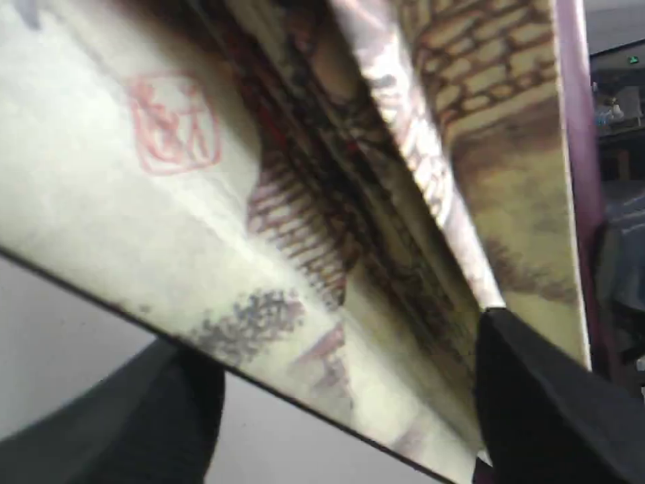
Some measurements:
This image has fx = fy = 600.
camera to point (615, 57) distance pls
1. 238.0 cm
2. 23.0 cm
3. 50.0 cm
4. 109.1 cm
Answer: 1
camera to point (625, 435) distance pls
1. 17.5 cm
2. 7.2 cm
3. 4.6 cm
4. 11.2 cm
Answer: 2
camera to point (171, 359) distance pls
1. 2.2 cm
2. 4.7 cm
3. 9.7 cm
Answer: 3
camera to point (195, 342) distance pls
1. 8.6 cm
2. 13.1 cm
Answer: 1
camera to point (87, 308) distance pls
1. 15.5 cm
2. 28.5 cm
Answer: 2
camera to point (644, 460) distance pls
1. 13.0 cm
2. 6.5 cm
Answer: 2
